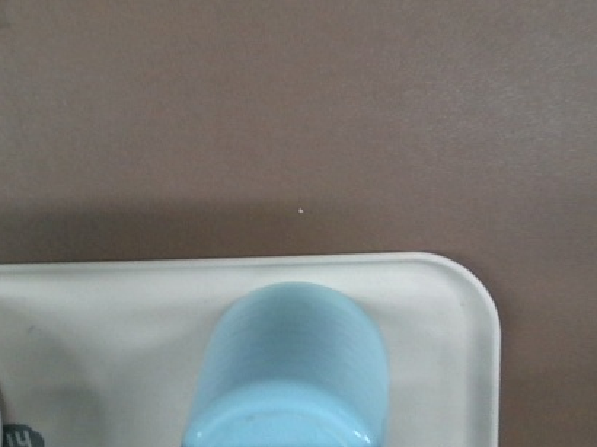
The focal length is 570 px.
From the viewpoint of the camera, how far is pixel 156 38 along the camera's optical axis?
0.712ft

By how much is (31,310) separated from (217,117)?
0.11 m

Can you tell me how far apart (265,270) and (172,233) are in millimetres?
40

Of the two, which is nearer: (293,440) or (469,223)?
(293,440)

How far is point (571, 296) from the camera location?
0.22 metres

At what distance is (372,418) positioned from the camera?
15.5 centimetres

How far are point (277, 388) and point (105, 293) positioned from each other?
0.11 metres

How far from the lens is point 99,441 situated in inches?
9.17

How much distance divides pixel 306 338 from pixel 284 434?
41mm

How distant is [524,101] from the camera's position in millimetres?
215

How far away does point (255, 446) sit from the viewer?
141mm

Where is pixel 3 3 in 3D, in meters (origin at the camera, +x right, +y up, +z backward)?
(-0.111, 0.082, -0.217)

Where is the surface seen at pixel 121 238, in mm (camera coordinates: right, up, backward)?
(-70, -6, -225)

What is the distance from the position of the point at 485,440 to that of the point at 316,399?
0.12 meters

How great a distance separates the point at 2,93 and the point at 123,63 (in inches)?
1.91

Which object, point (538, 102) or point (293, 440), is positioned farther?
point (538, 102)

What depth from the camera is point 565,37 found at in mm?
212

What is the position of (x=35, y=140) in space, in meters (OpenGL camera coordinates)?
(-0.102, 0.032, -0.222)

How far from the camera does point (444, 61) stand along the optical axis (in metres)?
0.21

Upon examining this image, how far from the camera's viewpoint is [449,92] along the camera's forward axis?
21.6 centimetres
